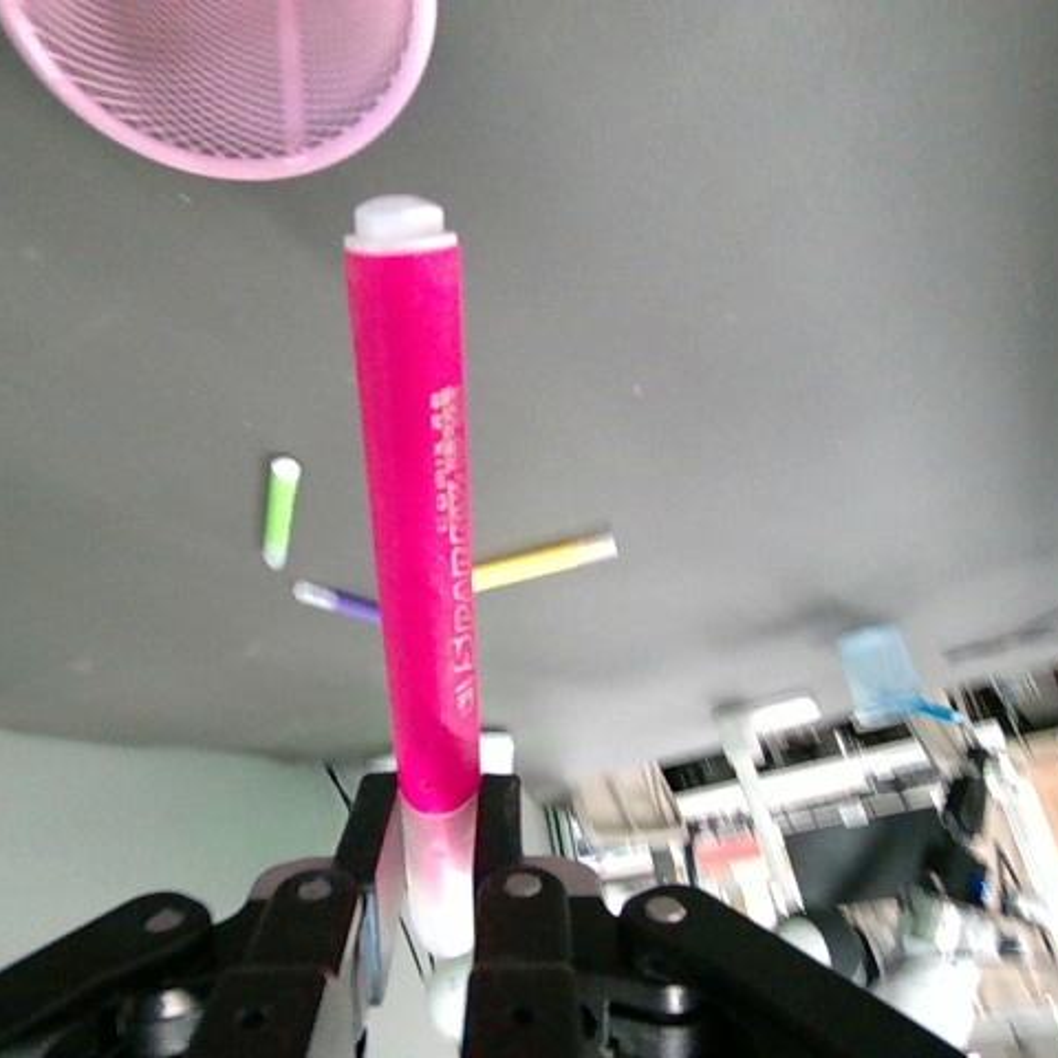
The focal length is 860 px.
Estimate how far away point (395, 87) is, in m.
0.20
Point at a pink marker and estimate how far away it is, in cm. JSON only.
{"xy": [424, 530], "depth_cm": 12.0}
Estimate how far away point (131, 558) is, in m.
0.60
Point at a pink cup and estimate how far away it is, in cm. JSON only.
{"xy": [219, 87], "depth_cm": 22.3}
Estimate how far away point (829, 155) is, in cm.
36.5
